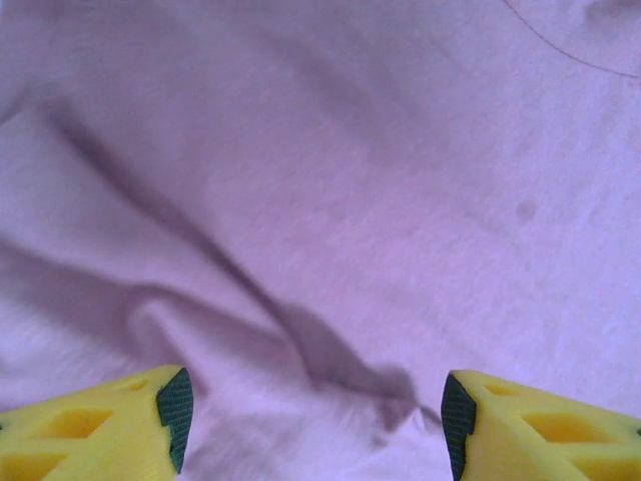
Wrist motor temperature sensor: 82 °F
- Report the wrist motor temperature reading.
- 82 °F
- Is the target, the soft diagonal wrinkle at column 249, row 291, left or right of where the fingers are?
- Left.
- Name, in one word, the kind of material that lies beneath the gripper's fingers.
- Fabric
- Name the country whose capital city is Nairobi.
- Nairobi is the capital of Kenya.
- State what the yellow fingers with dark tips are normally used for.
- Gripping and holding objects
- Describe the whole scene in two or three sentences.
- A pinkish-purple cloth fills the view, with soft folds and creases running across its left and lower parts. Two yellow gripper fingers with dark tips reach in from the bottom left and bottom right corners. A thin curved line and a small darker spot can be seen on the right side of the cloth.
